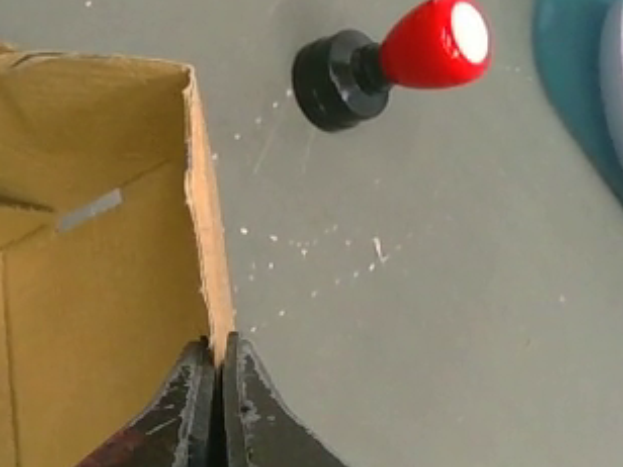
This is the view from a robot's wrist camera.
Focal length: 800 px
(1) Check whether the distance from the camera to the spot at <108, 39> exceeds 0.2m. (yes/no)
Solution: yes
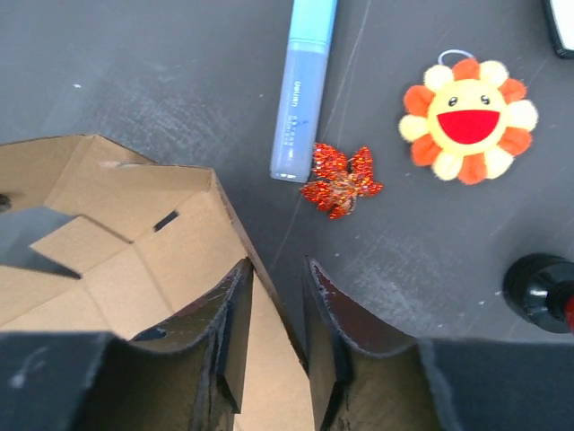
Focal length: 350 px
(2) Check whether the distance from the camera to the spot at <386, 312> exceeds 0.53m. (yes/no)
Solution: no
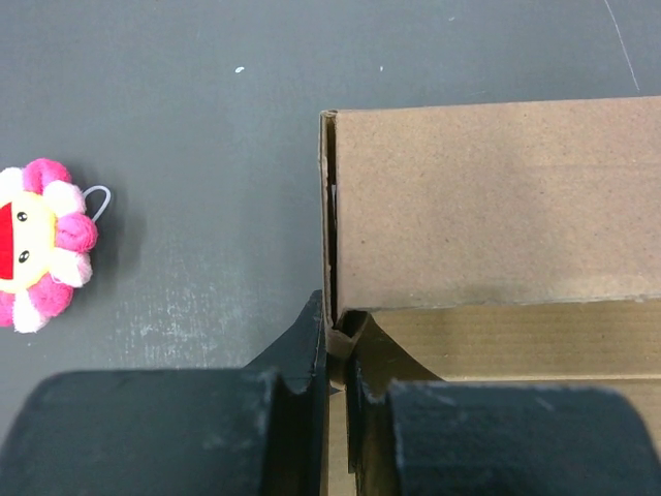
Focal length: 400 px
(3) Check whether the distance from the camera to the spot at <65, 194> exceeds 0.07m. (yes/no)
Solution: yes
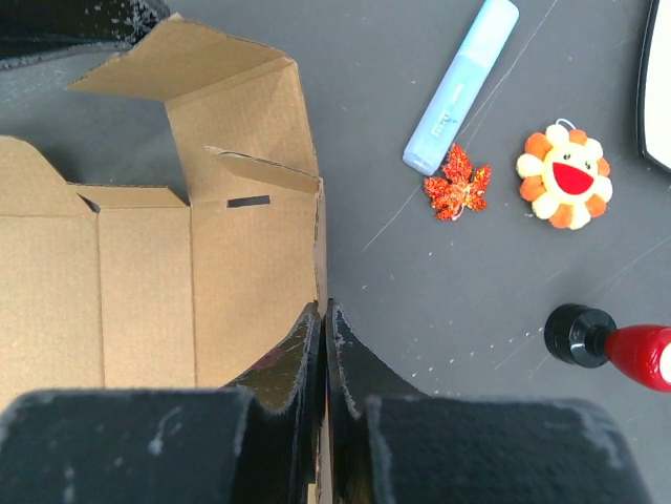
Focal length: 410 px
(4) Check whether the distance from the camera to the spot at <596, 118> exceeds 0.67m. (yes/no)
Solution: no
